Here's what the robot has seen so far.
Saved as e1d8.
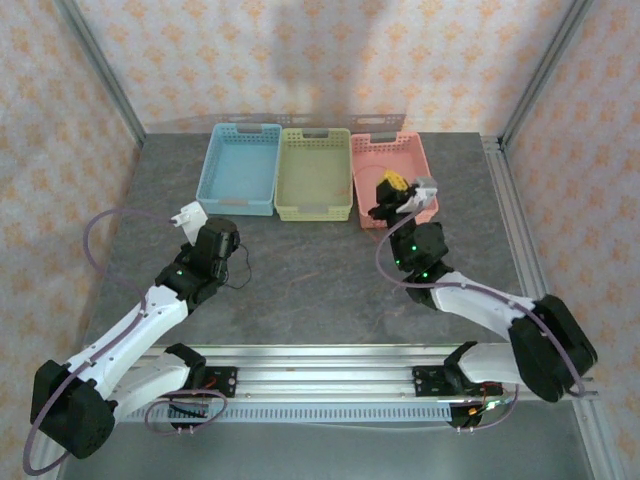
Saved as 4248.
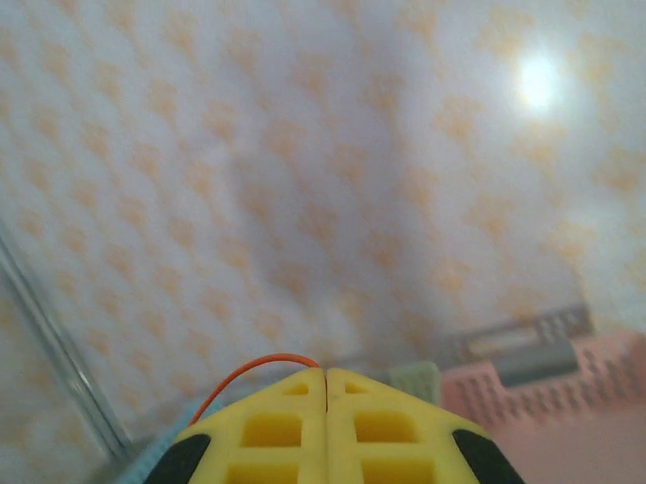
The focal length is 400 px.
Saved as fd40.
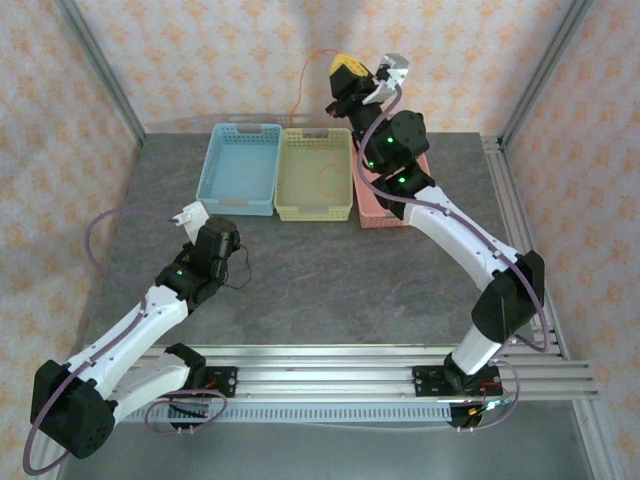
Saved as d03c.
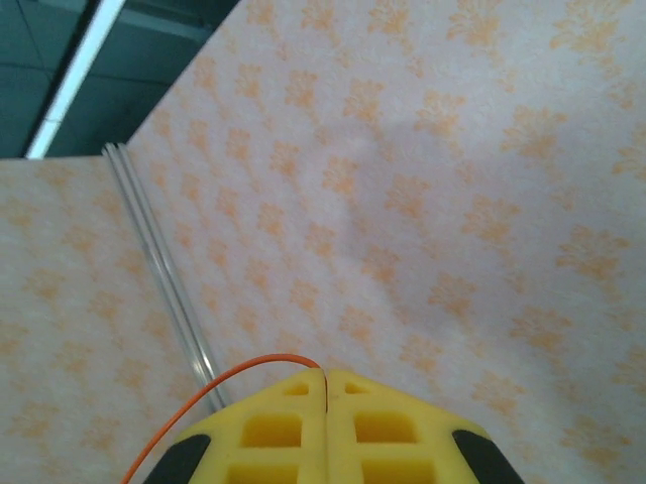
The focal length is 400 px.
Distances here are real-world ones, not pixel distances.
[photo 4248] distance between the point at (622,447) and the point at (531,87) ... 0.370 m
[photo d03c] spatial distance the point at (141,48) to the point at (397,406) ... 3.520 m
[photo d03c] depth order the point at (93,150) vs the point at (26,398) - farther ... the point at (93,150)
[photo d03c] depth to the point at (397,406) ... 0.072 m
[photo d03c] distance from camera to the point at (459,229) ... 0.428 m
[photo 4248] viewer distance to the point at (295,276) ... 0.578 m
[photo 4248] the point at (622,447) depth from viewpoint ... 0.367 m
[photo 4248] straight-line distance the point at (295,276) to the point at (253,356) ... 0.168 m
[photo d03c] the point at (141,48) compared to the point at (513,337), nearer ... the point at (513,337)
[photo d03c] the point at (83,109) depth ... 3.215 m
